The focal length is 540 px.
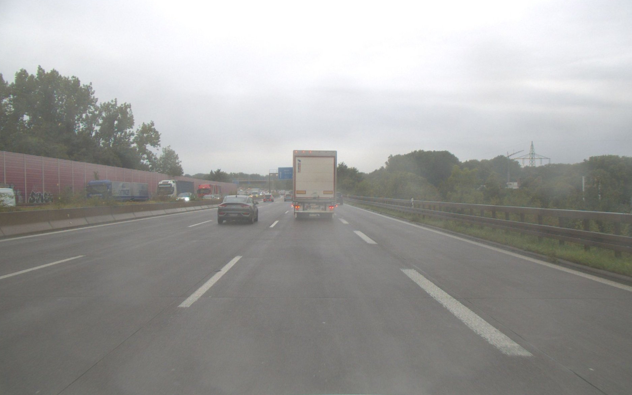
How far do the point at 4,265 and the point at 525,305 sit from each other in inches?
416

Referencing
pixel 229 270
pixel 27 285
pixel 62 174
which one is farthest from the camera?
pixel 62 174

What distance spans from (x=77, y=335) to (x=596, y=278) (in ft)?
29.6

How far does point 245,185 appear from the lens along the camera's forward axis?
3095 cm

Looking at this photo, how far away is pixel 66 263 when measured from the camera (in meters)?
12.1

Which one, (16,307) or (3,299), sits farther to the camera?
(3,299)

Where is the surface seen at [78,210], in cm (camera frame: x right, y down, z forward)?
(-1071, 55, 2465)

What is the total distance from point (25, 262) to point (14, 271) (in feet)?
4.66

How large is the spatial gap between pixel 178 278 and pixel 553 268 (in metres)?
7.86

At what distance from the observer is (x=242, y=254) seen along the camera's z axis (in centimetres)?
1405

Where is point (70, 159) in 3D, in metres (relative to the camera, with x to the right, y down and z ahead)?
(-34.38, -5.09, 76.47)

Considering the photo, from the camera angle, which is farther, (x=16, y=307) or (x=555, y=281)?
(x=555, y=281)

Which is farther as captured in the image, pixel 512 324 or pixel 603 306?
pixel 603 306

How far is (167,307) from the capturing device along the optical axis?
24.4ft

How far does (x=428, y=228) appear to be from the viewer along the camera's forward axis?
2545cm

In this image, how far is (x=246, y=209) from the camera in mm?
26023

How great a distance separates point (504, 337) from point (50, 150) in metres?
75.9

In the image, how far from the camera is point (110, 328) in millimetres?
6296

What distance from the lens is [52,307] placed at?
24.2 ft

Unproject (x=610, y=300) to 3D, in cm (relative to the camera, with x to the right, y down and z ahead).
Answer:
(445, 148, 814)

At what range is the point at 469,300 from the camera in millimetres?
8063

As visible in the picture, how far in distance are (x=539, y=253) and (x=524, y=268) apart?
105 inches

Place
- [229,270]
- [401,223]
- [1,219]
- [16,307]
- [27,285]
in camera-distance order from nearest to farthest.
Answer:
[16,307], [27,285], [229,270], [1,219], [401,223]
